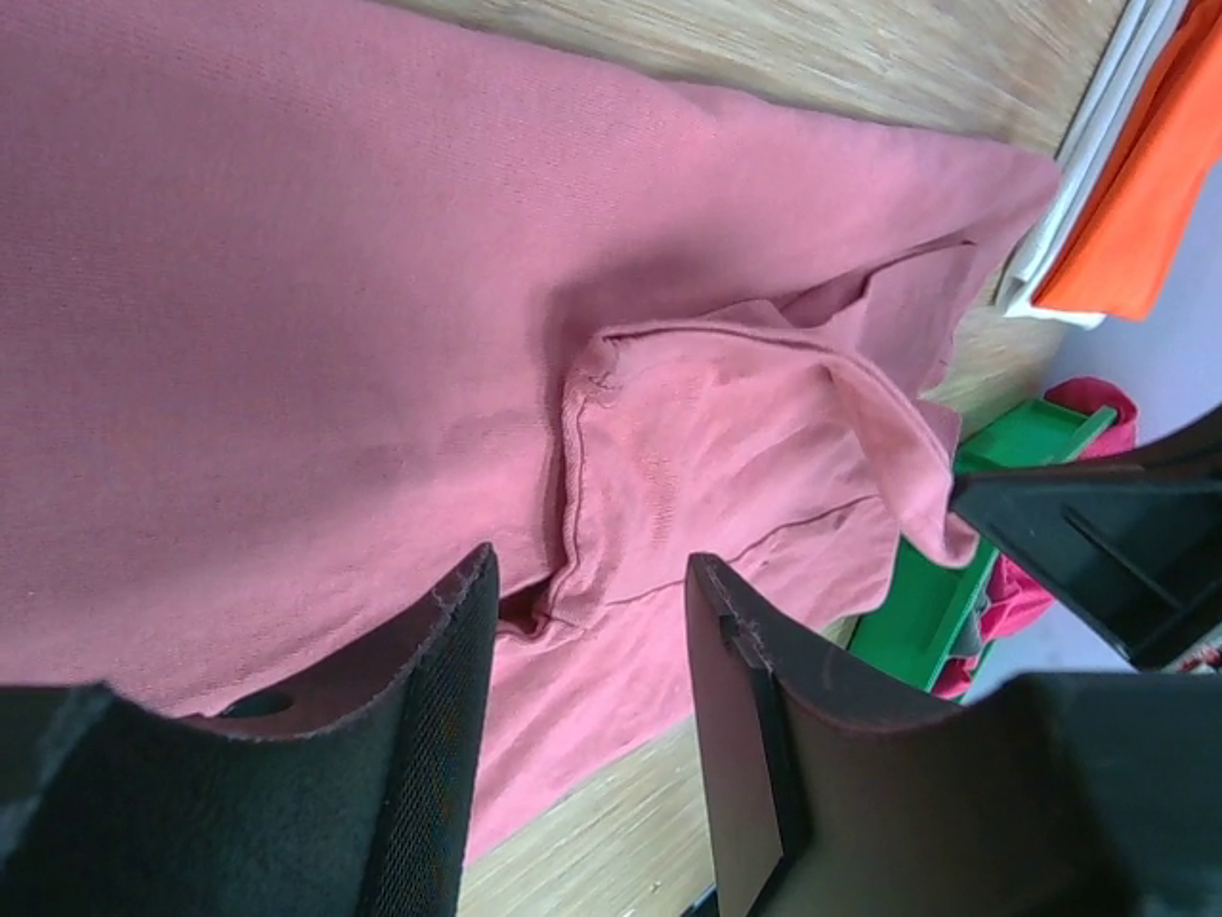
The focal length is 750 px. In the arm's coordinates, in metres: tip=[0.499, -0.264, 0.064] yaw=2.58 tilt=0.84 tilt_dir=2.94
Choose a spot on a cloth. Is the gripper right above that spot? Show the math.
Cloth: pixel (379, 291)
Where the gripper would land: (474, 475)
Gap right in the picture ≈ -0.016 m
Gap up in the picture ≈ 0.049 m
Picture right, in the arm's axes = (cos(yaw), sin(yaw)) = (cos(2.58), sin(2.58)) = (-0.846, 0.533)
Picture up, in the arm's axes = (-sin(yaw), cos(yaw)) = (-0.533, -0.846)
Move = gap right × picture right + gap up × picture up = -0.016 × (-0.846, 0.533) + 0.049 × (-0.533, -0.846) = (-0.013, -0.050) m
Target = tip + move = (0.499, -0.264) + (-0.013, -0.050) = (0.486, -0.314) m
Length of the move = √((-0.013)² + (-0.050)²) = 0.052 m
Lined up (within 0.02 m)? 0.052 ≥ 0.02, so no
